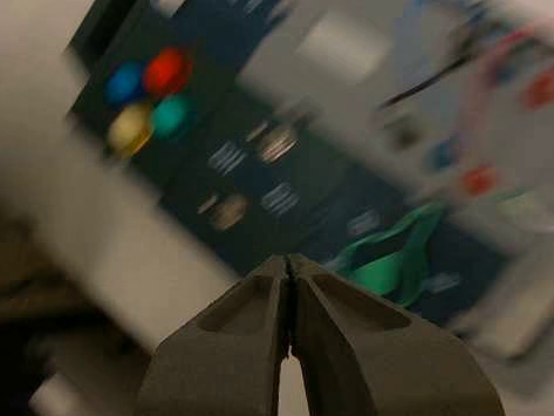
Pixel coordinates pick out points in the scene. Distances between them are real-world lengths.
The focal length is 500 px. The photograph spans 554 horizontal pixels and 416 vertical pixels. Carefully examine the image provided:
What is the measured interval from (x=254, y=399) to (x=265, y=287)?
0.141 feet

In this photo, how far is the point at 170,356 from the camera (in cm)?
8.1

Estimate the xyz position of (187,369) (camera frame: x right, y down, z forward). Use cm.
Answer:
(-1.4, 2.5, 7.7)

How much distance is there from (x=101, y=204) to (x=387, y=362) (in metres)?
0.425

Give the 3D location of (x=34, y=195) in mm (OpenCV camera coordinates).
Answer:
(-243, -13, 489)

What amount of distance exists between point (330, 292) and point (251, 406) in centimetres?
4.3

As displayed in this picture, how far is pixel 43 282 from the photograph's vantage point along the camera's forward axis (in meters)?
0.473

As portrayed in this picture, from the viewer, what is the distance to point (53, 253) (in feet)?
1.550

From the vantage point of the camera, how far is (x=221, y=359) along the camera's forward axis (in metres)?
0.081

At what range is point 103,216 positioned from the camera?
0.460m

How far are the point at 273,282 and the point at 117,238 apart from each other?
366 millimetres

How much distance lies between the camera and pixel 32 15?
1.705ft

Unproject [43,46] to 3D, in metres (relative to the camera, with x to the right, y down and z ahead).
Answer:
(-0.247, -0.172, 0.509)

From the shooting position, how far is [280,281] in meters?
0.119

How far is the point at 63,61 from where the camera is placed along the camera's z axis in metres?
0.498

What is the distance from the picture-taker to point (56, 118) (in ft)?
1.612
